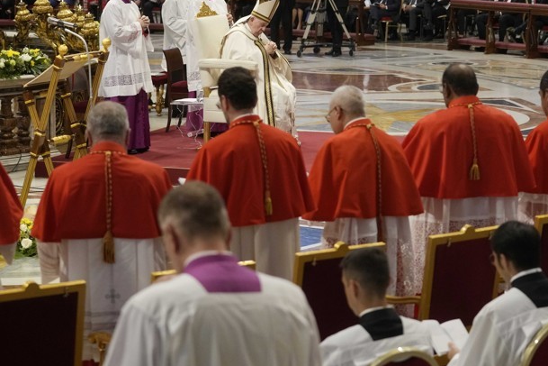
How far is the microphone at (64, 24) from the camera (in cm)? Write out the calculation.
Edge pixels: (47, 19), (77, 28)
True size parallel to the image plane ≈ 27.5 cm
Size in pixels = √((77 − 47)² + (28 − 19)²) = 31 px
Focal length ≈ 1300 px
Distance from the camera = focal length × true size / size in pixels = 1300 × 27.5 / 31 = 1153.2 cm
